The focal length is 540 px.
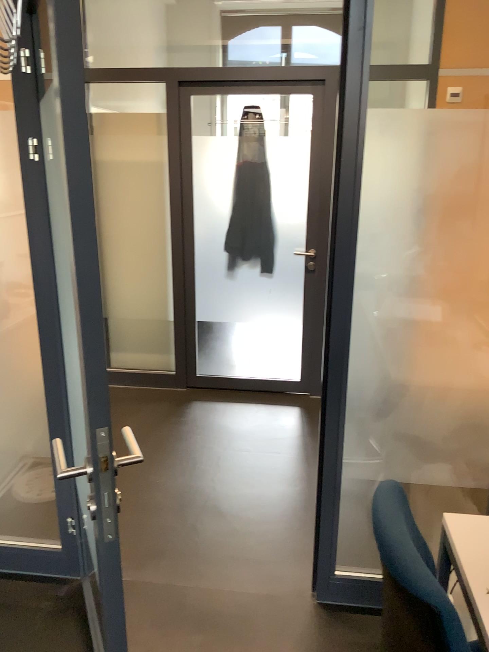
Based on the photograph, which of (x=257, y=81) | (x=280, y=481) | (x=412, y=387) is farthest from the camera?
(x=257, y=81)

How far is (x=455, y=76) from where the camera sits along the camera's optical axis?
3.18 metres

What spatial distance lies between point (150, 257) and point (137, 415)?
1.09 m

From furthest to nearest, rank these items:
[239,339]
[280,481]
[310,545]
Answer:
[239,339], [280,481], [310,545]

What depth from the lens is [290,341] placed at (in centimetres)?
379

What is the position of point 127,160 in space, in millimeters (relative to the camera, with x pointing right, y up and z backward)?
(-780, 1063, -3639)

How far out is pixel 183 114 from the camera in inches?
135

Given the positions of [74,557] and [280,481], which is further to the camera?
[280,481]

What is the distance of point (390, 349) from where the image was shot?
1796mm

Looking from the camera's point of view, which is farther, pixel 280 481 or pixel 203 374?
pixel 203 374

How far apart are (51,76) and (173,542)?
1843mm

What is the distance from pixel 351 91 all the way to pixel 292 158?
1.93m

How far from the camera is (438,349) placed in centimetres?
178

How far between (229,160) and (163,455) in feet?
6.24

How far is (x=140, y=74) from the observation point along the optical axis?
3.32 meters

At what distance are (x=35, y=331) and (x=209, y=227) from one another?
1.90 meters

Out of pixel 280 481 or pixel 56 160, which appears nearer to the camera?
pixel 56 160

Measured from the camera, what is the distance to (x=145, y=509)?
8.32ft

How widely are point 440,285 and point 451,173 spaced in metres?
0.34

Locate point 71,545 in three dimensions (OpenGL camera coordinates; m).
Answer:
(-0.68, -0.90, -2.15)

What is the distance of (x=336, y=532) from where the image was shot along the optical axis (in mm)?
2277

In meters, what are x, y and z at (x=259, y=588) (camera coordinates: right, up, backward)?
(0.06, -1.05, -2.11)

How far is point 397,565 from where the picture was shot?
0.92 meters
